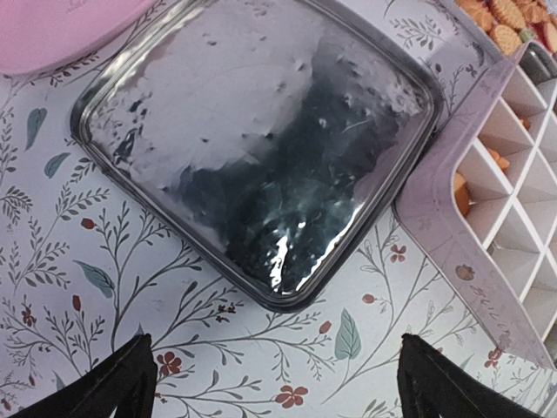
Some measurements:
Which side of the frame should the arm head for if it wants to touch the pink plate located at (45,35): right or left? Answer: left
Is the pink plate located at (45,35) more or less of a hazard to an arm working on the left side of the view than to one on the right? Answer: more
